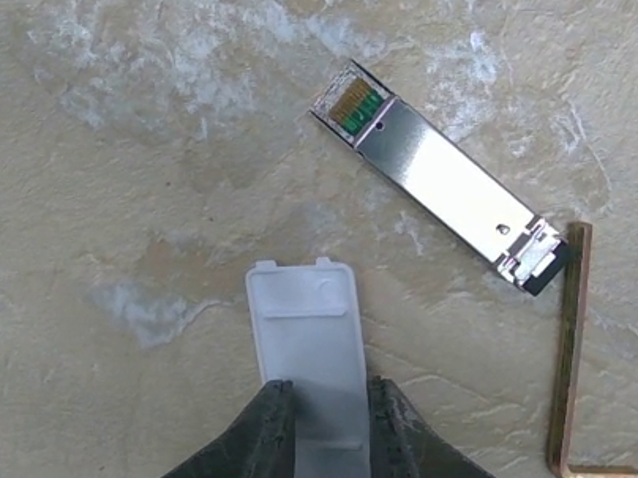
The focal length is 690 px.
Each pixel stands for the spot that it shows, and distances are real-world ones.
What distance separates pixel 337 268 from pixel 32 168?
66 millimetres

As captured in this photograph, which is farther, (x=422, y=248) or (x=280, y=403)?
(x=422, y=248)

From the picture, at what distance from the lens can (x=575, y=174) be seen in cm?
14.2

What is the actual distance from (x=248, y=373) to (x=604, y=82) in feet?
0.318

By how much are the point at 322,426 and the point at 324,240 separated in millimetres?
42

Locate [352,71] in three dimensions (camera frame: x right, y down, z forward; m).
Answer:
(0.007, -0.033, 0.136)

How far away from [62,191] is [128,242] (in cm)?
1.7

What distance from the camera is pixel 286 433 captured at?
105 mm

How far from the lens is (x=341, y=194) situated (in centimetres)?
14.4

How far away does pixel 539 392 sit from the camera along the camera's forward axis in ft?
0.497

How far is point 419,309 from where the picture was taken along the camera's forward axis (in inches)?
5.84

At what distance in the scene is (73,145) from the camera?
0.471 ft

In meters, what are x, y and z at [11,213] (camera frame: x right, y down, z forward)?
(-0.064, -0.005, 0.146)

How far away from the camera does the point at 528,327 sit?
0.149 metres

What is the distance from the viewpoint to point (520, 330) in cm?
14.9

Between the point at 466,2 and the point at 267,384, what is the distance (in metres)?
0.086

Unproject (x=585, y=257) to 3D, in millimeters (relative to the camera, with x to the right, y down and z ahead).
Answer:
(56, 4, 142)

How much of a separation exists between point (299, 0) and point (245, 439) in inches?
3.35

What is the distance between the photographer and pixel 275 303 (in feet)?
0.483

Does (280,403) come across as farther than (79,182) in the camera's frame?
No
